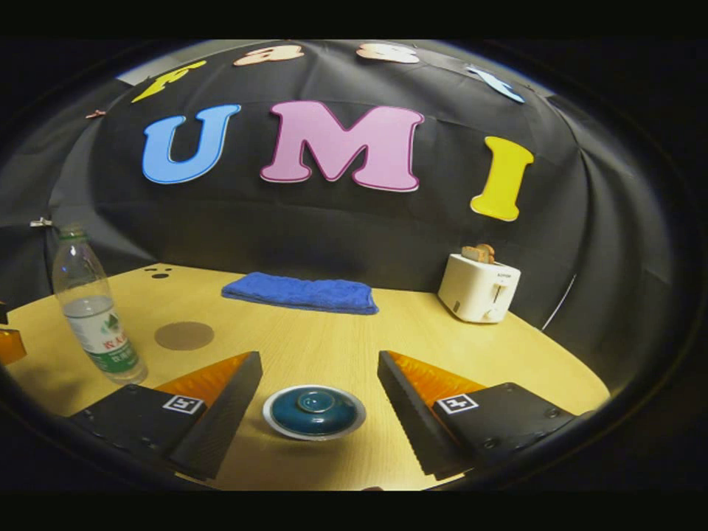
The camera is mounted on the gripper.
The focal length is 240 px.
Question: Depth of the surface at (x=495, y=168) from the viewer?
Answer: 52.1 cm

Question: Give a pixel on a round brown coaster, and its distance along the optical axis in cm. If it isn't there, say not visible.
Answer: (x=184, y=335), 29.7 cm

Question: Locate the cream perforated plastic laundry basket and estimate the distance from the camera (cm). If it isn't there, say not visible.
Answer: not visible

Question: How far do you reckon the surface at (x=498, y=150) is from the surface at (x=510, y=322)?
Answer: 52.8 cm

